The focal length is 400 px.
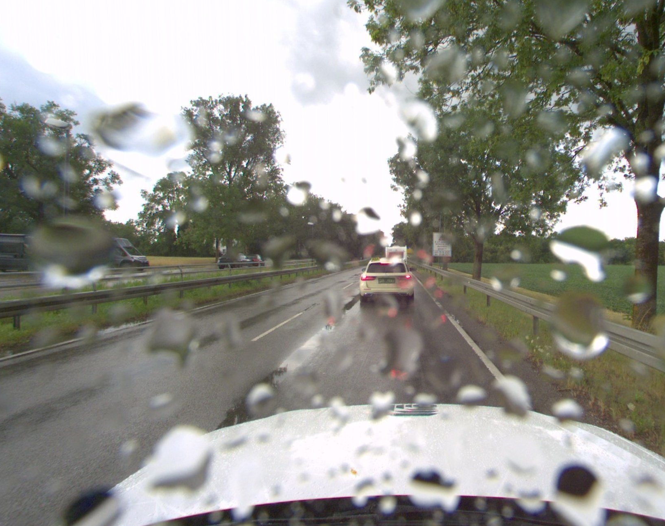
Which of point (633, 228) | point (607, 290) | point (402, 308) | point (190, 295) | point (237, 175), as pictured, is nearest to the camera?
point (633, 228)

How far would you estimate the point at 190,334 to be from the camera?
29.0ft

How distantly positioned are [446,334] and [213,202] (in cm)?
4959

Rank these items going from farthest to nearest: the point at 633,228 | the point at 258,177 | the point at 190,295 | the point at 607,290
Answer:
1. the point at 258,177
2. the point at 607,290
3. the point at 190,295
4. the point at 633,228

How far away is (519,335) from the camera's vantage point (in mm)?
6658

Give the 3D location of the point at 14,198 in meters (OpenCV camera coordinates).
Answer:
(-17.32, -3.59, 25.41)

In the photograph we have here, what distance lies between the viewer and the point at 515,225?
72.3 ft

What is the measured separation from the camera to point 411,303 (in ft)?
40.6

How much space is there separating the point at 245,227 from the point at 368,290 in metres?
48.5

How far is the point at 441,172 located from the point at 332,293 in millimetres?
11387

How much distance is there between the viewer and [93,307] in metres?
11.8

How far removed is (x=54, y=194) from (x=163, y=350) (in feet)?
75.4

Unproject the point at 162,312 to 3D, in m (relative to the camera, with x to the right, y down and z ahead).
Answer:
(-4.68, 1.37, 12.33)

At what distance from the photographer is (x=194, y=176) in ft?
175

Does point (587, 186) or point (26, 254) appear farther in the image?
point (26, 254)

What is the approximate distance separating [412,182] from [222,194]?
3900 cm

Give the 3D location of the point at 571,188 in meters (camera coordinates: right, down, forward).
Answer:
(9.20, -2.84, 13.91)

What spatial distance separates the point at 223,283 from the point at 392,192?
655 inches

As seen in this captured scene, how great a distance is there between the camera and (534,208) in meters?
24.0

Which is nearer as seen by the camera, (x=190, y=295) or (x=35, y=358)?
(x=35, y=358)

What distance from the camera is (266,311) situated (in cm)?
1180

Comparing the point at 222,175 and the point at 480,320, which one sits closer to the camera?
the point at 480,320

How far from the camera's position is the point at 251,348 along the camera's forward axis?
7.07 metres
